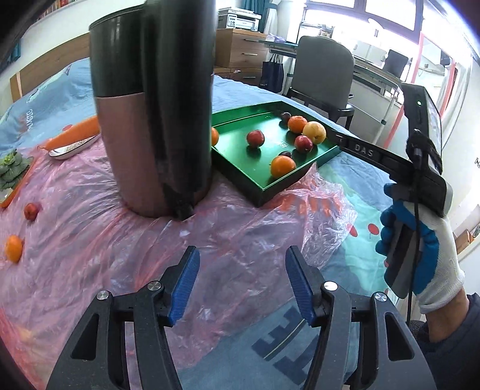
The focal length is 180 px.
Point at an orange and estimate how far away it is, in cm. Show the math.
Position in the image: (282, 165)
Opposite edges: (270, 171), (292, 159)
Apparent size = sqrt((292 - 270)**2 + (171 - 159)**2) = 25 px
Physical size ~ 3.8 cm
Distance from the camera = focal length * physical size / apparent size = 180 * 3.8 / 25 = 27.4 cm
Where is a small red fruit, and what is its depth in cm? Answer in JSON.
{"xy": [304, 144], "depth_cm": 31.7}
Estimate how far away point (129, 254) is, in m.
0.167
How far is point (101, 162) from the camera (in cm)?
24.6
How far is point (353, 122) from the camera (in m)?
1.378
